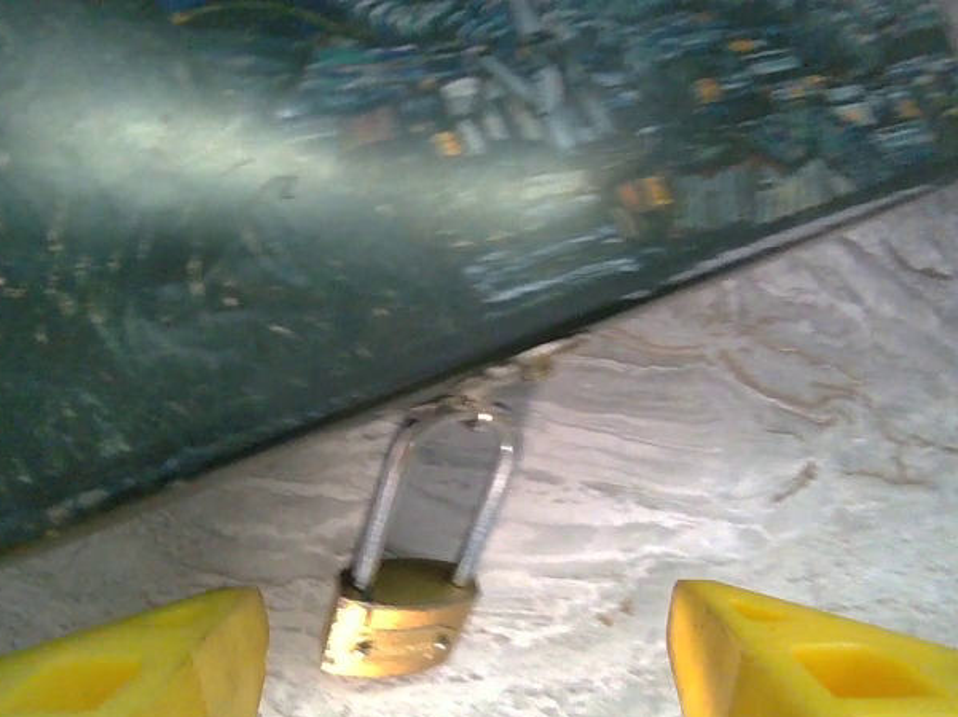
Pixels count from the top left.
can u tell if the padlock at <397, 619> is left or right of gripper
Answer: left
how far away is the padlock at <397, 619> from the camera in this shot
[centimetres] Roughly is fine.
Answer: about 13 cm
